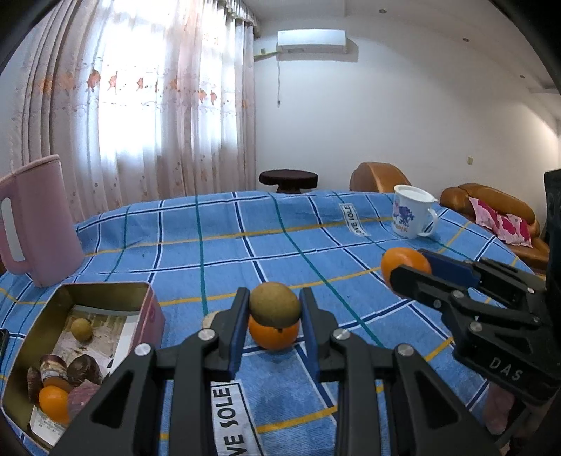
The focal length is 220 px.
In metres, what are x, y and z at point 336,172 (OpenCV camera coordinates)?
(0.722, -0.788, 2.357)

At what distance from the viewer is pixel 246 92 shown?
6.337 ft

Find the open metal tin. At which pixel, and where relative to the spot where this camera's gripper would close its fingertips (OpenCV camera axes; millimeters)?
[105, 289], offset (-189, 21, 50)

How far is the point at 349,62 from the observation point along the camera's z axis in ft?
5.685

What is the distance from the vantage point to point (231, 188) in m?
2.069

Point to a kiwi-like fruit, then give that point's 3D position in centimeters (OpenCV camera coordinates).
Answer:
(275,304), at (0.1, 3.2, 10.3)

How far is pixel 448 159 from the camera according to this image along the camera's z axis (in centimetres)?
188.9

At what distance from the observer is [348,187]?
2382mm

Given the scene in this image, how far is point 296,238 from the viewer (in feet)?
1.250

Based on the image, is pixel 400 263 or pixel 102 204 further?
pixel 102 204

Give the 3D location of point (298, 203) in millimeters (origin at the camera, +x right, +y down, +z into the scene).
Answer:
(48, -72, 425)

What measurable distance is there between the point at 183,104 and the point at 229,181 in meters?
0.955

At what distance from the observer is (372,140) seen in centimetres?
209.1

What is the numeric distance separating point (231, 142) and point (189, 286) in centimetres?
198.6

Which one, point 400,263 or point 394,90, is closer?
point 400,263

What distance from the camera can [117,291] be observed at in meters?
0.185

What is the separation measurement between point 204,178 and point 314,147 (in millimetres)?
1360

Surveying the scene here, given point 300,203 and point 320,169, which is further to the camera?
point 320,169

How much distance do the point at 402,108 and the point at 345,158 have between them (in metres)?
0.998
